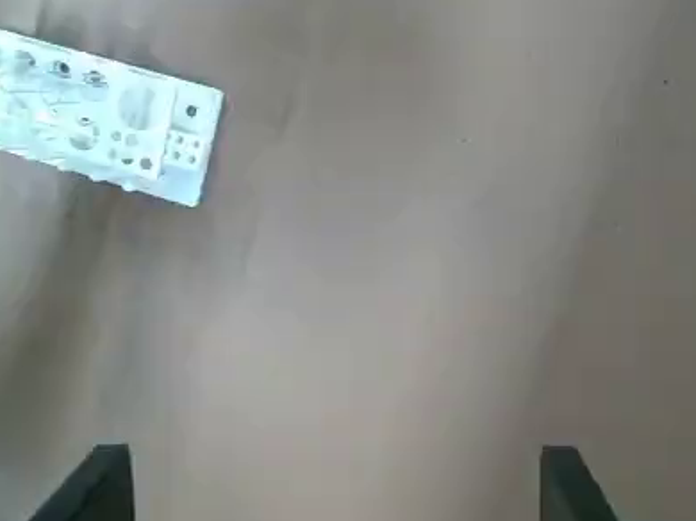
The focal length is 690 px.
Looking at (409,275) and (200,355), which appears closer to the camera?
(409,275)

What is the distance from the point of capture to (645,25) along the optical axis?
1.615 ft

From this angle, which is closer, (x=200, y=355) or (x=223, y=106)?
(x=223, y=106)

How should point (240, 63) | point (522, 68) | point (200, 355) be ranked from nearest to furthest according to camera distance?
point (522, 68) → point (240, 63) → point (200, 355)

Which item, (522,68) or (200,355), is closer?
(522,68)

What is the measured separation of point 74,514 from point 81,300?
1.742ft

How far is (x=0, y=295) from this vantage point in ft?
2.061

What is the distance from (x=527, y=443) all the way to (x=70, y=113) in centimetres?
44.1

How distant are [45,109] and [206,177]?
0.429ft

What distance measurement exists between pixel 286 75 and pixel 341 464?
328 mm

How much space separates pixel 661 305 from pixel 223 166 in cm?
36.5

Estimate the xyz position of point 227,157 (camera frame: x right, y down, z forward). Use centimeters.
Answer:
(-9.8, -8.5, 56.8)

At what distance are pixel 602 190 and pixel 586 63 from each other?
97mm

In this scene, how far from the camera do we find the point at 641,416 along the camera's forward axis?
54.5 cm

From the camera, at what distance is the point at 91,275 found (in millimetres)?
609

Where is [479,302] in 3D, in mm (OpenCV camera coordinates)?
(105, 33, 553)

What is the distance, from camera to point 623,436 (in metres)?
0.551

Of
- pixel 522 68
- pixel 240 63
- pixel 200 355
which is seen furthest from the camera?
pixel 200 355

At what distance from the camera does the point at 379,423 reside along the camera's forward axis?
586 millimetres

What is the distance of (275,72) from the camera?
54.8cm

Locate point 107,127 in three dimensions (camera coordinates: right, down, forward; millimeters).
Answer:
(-191, -106, 552)

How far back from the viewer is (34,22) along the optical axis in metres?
0.578

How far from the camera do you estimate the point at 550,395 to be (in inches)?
21.89
